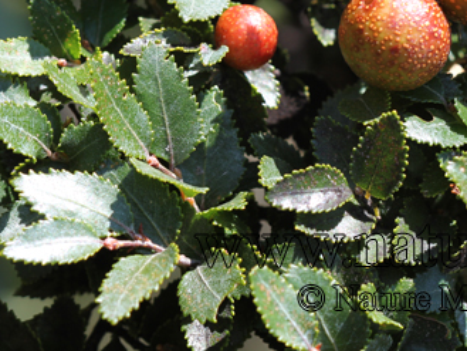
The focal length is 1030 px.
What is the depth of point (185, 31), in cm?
18.8
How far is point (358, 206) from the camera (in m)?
0.181
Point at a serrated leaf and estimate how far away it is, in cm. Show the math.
Pixel: (168, 105)
Opposite edges: (151, 44), (182, 161)
Apparent size = sqrt((182 - 151)^2 + (161 - 44)^2) = 121 px
Physical size: about 2.1 cm
Distance = focal length * physical size / apparent size = 1030 * 2.1 / 121 = 17.9 cm
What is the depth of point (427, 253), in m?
0.178
